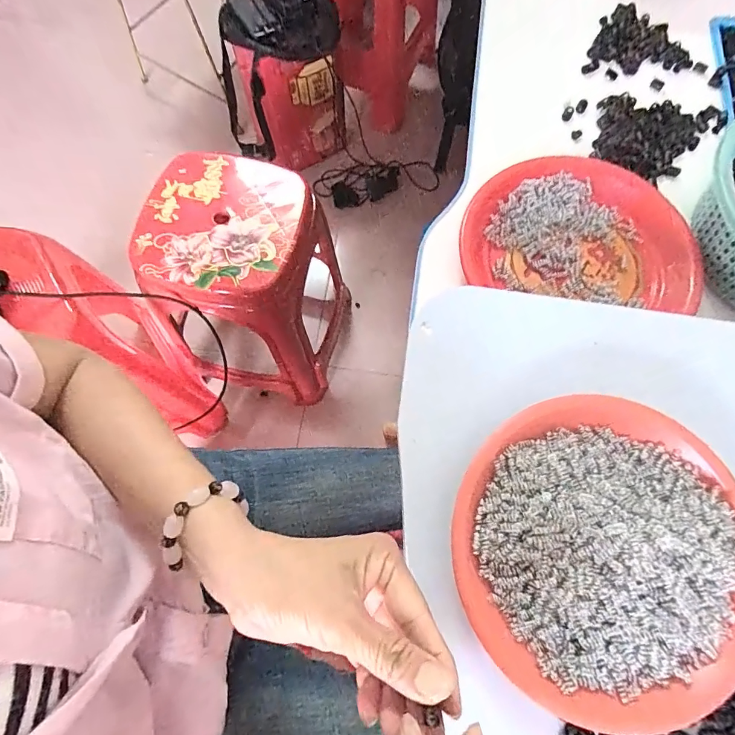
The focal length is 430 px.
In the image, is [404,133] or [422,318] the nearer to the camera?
[422,318]

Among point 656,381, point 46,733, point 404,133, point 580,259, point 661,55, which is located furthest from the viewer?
point 404,133

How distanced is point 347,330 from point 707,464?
810mm

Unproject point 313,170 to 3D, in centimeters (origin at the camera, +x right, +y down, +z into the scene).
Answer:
(-14.4, -52.9, 119.1)

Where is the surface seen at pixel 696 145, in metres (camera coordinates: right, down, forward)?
(0.368, -0.248, 0.490)

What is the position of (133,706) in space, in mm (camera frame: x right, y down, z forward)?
(-142, 207, 260)

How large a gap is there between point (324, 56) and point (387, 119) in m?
0.283

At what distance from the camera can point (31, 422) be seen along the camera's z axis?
267 mm

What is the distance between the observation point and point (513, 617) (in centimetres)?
26.8

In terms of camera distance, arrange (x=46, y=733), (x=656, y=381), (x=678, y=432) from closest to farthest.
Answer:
(x=46, y=733) → (x=678, y=432) → (x=656, y=381)

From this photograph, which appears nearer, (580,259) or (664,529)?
(664,529)

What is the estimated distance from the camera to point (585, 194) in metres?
0.455

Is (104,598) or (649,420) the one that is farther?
(649,420)

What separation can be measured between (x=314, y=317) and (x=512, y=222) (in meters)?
0.705

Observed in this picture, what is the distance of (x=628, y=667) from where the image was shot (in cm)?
25.7

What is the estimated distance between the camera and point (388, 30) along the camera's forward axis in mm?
1076

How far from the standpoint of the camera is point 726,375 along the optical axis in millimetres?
336

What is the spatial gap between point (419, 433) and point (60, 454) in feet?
0.782

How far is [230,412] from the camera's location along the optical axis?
3.225 feet

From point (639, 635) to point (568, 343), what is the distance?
0.200 m

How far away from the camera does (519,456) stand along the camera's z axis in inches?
11.43

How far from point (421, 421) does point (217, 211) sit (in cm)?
55.5

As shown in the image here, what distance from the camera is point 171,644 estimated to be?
303mm
